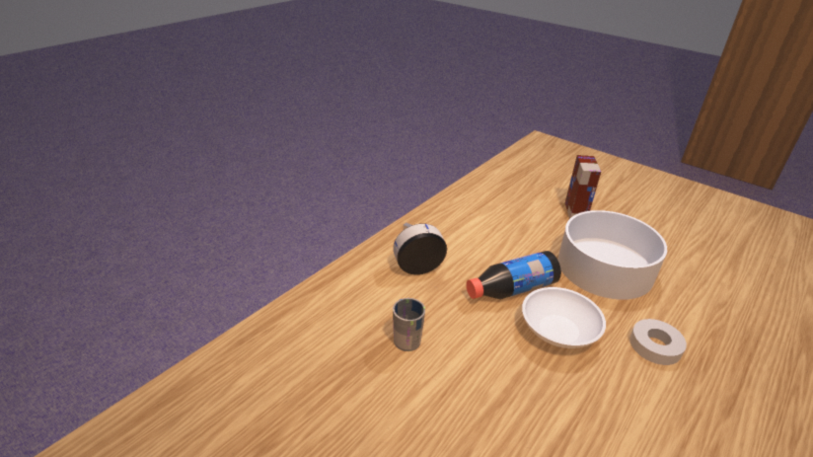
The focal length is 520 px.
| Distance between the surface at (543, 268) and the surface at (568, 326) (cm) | 9.5 |
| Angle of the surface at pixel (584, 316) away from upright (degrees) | 47 |
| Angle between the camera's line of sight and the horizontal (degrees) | 35 |
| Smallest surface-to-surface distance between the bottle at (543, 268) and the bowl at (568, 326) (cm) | 1.7 |
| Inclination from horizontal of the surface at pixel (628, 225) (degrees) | 90 |
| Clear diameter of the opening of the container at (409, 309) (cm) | 4.0 |
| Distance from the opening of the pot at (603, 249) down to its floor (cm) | 5.8 |
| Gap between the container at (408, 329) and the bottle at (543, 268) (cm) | 10.3 |
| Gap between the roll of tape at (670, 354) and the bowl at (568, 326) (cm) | 4.5 |
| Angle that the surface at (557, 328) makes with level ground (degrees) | 0 |
